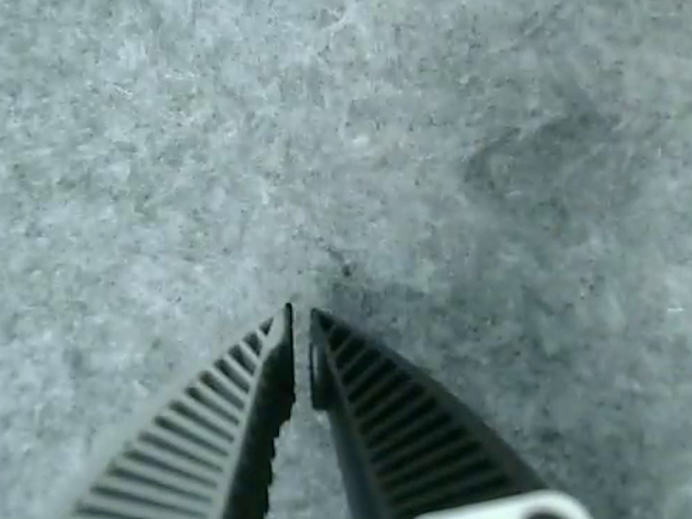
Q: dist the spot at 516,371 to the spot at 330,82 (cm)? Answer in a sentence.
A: Taking depth into account, the spot at 516,371 and the spot at 330,82 are 7.8 centimeters apart.
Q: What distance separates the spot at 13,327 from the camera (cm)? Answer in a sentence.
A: From where the picture was taken, the spot at 13,327 is about 14.6 centimeters away.
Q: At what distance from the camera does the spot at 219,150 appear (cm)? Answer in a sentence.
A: Looking through the camera, the spot at 219,150 is about 14.7 centimeters away.
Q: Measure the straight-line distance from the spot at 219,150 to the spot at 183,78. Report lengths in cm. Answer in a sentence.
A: Measured in 3D, the distance from the spot at 219,150 to the spot at 183,78 is 1.9 centimeters.
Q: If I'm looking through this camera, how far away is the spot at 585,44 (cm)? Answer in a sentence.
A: Relative to the camera, the spot at 585,44 sits at a depth of 14.8 centimeters.
